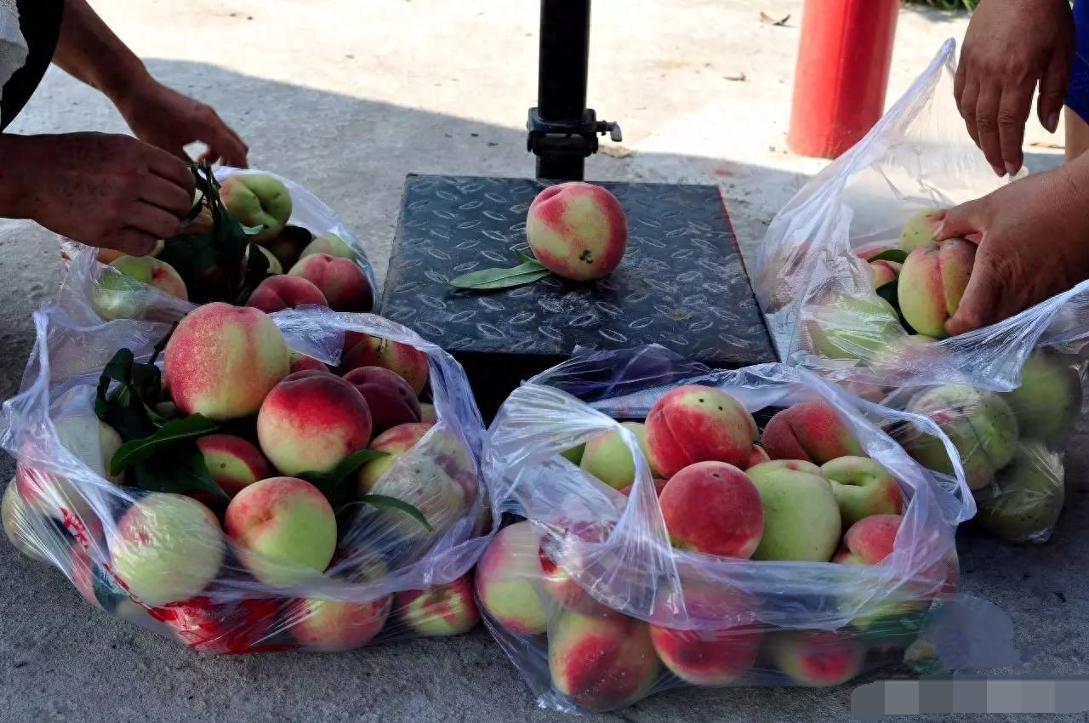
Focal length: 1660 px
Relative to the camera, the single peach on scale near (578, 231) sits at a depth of 4.5 feet.
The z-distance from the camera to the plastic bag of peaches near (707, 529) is 3.6 feet.
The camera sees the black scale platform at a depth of 4.5 feet.
